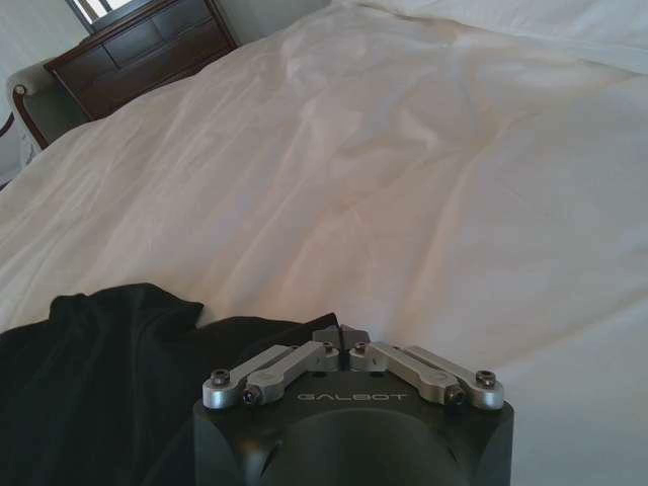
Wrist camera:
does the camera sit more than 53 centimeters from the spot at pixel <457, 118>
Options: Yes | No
No
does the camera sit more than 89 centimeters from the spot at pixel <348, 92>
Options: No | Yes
No
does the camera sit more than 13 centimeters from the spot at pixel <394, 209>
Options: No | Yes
Yes
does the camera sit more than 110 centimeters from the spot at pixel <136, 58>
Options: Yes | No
Yes
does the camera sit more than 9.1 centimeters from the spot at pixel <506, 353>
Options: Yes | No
Yes
